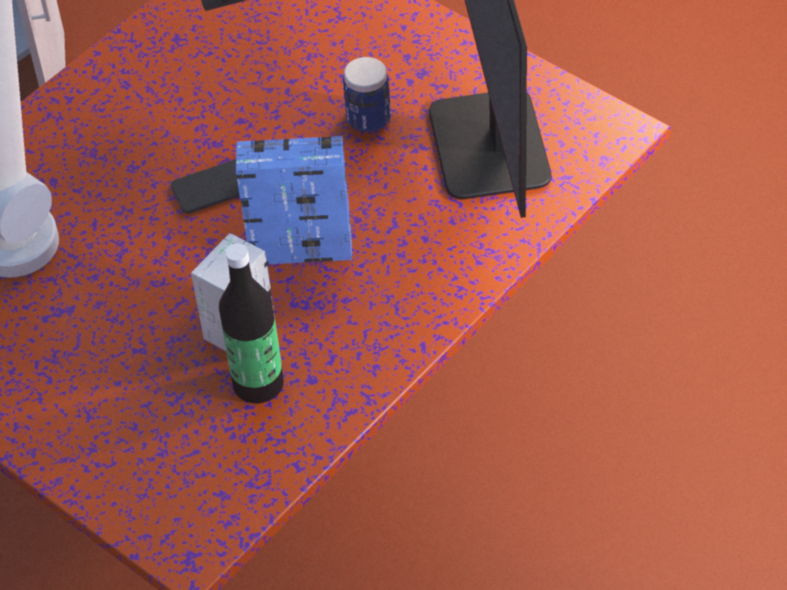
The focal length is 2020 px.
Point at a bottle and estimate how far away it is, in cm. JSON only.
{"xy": [250, 332], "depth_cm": 283.9}
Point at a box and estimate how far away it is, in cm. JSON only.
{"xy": [295, 198], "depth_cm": 302.1}
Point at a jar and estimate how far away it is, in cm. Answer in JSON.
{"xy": [366, 94], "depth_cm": 323.5}
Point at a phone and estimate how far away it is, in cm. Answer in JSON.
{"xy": [207, 187], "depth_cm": 323.4}
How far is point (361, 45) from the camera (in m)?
3.434
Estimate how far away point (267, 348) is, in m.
2.883
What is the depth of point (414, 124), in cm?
331.2
